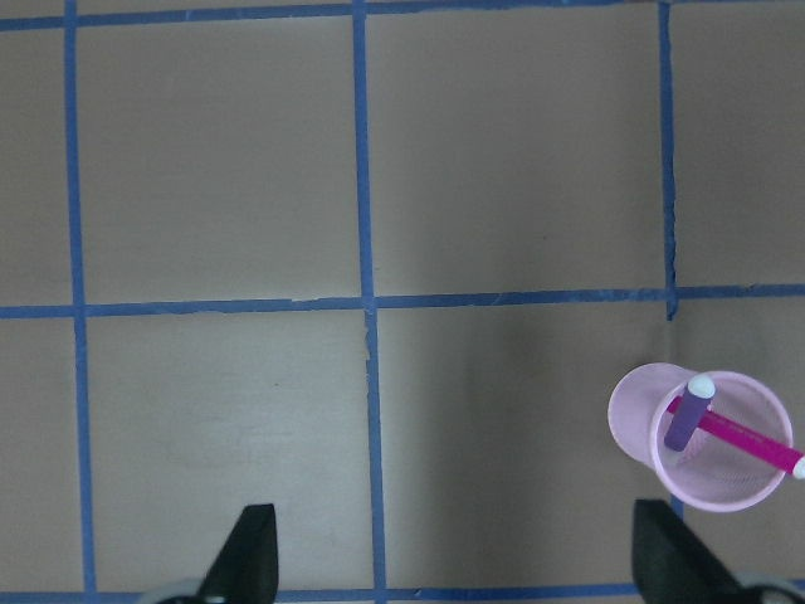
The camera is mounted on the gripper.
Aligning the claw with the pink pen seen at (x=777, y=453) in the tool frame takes 21.5 cm to the right and 5.7 cm down.
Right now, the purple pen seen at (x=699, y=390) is 25.1 cm from the gripper tips.
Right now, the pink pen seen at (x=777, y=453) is 29.5 cm from the gripper tips.
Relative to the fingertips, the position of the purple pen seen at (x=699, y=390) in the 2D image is higher.
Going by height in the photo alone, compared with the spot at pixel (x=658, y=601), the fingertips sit higher.
